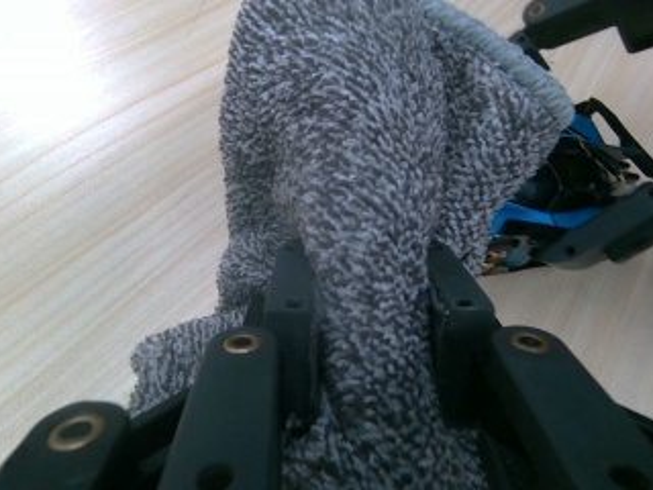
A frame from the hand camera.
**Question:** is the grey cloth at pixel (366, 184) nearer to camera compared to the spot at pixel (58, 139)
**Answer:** Yes

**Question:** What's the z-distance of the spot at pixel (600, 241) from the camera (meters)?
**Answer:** 0.133 m

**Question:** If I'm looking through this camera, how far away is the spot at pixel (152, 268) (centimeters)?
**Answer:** 17.3 cm

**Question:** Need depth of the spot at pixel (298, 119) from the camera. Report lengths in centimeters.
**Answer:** 8.4 cm

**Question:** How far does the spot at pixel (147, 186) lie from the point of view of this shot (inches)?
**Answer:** 7.6 in

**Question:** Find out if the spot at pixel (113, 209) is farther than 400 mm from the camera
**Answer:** No

